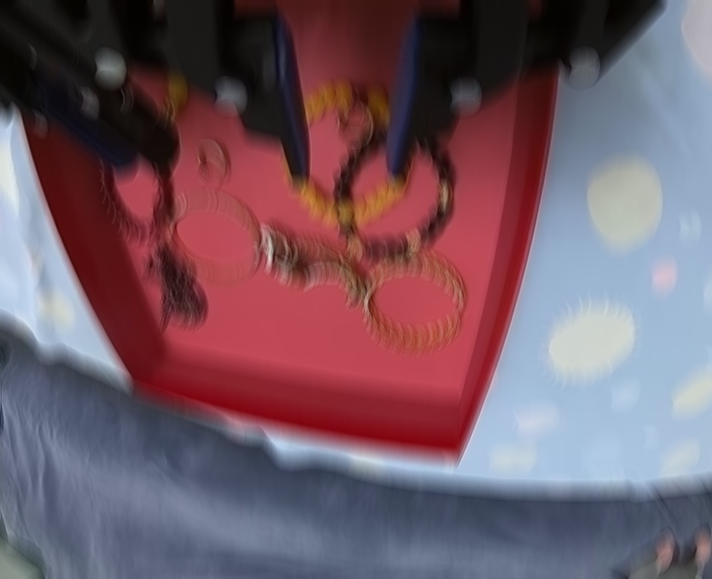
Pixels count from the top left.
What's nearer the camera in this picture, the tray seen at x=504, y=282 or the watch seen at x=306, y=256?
It looks like the tray is nearer.
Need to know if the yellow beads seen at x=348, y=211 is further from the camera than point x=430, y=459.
No
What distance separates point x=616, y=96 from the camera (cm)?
Roughly 13.3 centimeters from the viewpoint.
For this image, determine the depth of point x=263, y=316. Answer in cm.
Its depth is about 25.4 centimeters.
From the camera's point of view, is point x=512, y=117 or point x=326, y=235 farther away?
The farther one is point x=326, y=235.
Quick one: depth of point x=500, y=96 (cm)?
Looks like 14.6 centimeters.
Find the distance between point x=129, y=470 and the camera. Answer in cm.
Approximately 75.3 centimeters.
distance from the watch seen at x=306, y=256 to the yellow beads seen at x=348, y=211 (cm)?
My estimate is 4.3 centimeters.
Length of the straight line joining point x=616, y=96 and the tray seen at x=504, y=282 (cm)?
The distance is about 10.0 centimeters.
